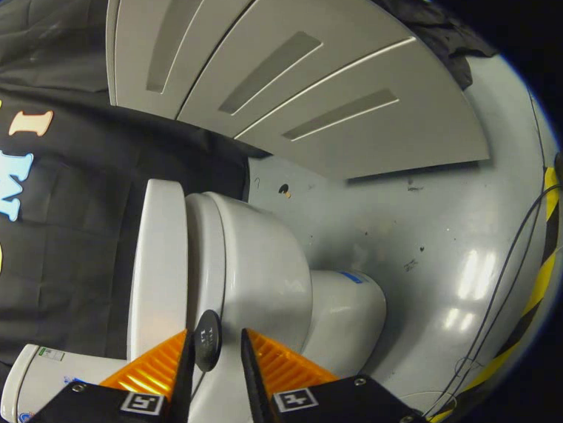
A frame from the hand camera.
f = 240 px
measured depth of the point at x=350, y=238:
52.8 cm
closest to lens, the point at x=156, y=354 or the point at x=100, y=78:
the point at x=156, y=354
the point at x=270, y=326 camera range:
16.9 cm
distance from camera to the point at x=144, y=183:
92.5 cm
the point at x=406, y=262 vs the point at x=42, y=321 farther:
the point at x=42, y=321
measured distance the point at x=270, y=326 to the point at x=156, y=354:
9.6 cm
